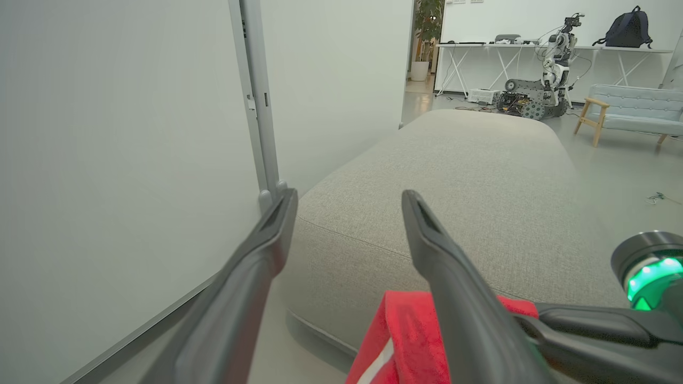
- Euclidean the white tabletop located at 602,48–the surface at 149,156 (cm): 398
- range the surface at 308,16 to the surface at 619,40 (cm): 358
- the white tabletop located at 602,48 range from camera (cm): 259
